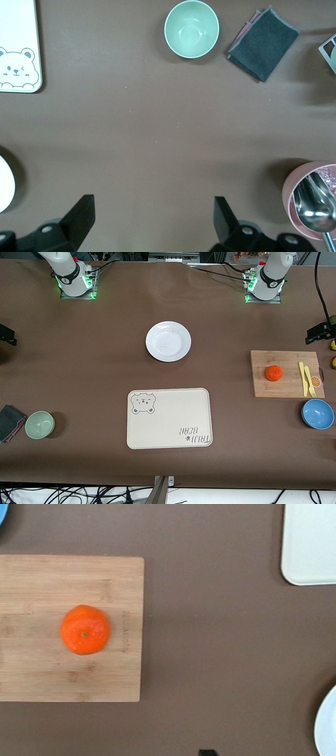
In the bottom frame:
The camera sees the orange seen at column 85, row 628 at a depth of 50 cm.
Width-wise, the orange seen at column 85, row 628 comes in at 7 cm.
